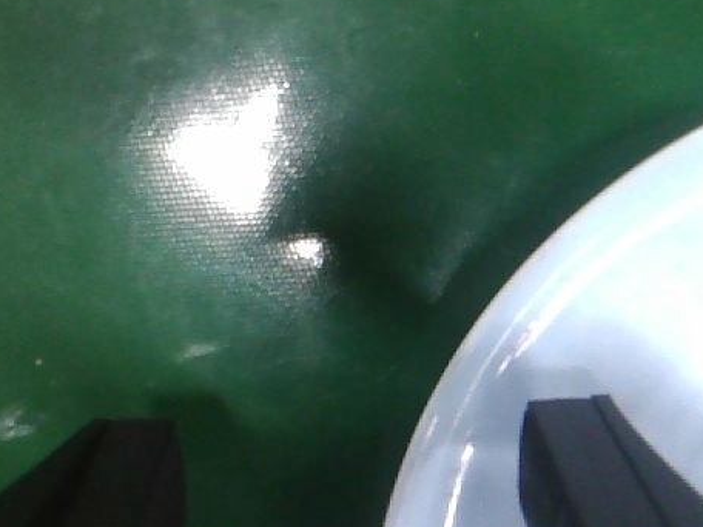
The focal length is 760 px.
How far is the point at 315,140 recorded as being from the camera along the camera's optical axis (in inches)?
5.54

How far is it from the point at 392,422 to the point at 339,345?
0.018 metres

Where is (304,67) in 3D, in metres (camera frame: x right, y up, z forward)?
(-0.009, 0.036, 0.140)

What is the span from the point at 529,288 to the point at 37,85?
98 millimetres

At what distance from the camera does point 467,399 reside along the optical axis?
0.420ft

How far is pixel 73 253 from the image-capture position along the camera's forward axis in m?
0.145

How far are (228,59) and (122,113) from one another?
0.023 metres

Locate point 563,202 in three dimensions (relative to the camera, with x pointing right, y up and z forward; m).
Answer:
(0.039, 0.011, 0.140)

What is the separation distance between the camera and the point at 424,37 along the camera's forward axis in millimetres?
140

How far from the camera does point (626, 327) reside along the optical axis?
13.3 centimetres

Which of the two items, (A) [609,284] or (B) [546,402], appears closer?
(B) [546,402]

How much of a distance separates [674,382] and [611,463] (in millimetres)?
48

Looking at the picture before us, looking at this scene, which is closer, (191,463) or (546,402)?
(546,402)

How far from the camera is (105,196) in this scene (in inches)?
5.66

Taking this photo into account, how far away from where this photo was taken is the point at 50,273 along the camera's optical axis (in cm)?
14.5

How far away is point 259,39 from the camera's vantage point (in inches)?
5.50

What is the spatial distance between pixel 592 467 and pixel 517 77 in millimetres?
76

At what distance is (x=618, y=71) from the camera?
0.458 feet

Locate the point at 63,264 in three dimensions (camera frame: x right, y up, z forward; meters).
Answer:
(-0.055, 0.000, 0.145)

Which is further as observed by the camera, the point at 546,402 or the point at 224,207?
the point at 224,207

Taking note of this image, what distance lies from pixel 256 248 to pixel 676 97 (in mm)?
82
